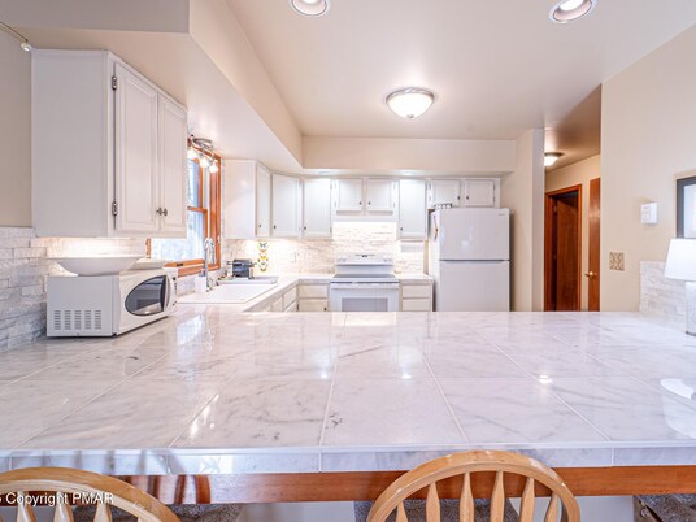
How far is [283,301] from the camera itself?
10.4 feet

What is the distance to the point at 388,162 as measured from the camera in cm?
372

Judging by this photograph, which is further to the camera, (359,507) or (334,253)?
(334,253)

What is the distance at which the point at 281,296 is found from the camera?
9.95ft

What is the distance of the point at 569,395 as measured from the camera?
2.78ft

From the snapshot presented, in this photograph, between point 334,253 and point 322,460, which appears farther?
point 334,253

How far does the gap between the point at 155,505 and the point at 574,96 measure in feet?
10.6

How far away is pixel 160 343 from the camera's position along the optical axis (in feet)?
4.64

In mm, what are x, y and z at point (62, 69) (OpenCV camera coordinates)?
(-1156, -782, 1519)

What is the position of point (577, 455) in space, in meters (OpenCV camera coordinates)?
(0.45, 0.38, 0.66)

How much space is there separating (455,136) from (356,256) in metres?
1.67

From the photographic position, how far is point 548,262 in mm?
4721

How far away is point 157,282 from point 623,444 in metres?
1.88

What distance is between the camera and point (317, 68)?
2.24 metres

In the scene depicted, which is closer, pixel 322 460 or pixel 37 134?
pixel 322 460

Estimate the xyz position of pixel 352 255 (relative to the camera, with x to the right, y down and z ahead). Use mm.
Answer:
(69, -70, 4201)

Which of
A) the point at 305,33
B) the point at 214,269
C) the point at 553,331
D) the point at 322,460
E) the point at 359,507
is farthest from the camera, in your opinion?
the point at 214,269

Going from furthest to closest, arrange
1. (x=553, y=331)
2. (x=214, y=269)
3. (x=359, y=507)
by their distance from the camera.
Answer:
(x=214, y=269), (x=553, y=331), (x=359, y=507)

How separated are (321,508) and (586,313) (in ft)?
5.30

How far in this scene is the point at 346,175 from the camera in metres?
4.01

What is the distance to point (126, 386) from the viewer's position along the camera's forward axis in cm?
98

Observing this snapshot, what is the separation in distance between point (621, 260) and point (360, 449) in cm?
227

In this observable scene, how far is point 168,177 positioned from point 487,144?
3.12m
